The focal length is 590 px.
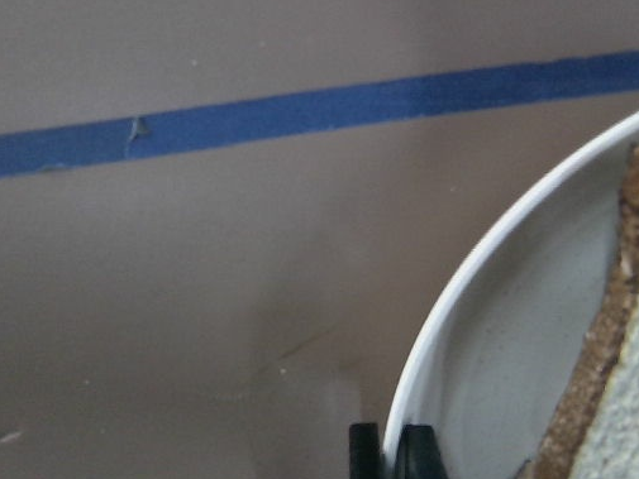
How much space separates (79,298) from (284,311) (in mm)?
53

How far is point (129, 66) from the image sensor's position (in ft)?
0.460

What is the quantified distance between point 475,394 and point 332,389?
4.0 cm

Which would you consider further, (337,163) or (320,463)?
(320,463)

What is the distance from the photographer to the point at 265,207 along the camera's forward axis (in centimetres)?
15.1

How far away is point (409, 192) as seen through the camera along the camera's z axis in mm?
152

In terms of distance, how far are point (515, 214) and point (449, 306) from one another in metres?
0.030

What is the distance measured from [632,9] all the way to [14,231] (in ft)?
0.533

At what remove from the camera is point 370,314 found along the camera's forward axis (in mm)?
159

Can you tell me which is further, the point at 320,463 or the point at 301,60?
the point at 320,463

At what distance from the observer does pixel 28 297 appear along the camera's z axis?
0.501 ft

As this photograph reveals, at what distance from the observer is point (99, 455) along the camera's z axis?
16.5 cm

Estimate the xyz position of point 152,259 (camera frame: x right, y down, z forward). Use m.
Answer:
(-0.043, 0.005, 0.152)

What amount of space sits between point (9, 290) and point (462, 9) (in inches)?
5.22

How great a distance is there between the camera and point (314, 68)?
0.143 m

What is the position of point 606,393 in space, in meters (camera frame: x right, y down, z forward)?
(0.064, 0.034, 0.128)

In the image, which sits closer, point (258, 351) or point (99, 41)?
point (99, 41)

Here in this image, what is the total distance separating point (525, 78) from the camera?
146mm

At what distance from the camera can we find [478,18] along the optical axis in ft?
0.466

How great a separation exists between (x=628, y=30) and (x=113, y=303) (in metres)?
0.148

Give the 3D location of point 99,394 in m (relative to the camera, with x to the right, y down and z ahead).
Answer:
(-0.060, 0.042, 0.161)
